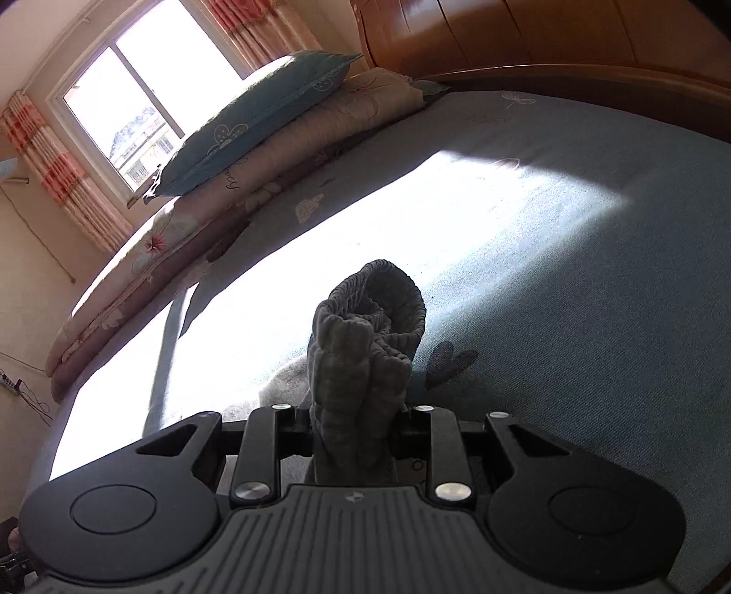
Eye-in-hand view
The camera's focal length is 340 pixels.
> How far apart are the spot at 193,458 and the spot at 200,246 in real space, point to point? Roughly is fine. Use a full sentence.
A straight line from the spot at 193,458 to the spot at 200,246 would be 1.01 m long.
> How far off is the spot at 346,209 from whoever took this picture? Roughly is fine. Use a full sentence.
The camera is separated from the spot at 346,209 by 0.53 m.
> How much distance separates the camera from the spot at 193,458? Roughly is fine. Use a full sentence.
The image puts the spot at 193,458 at a depth of 0.07 m.
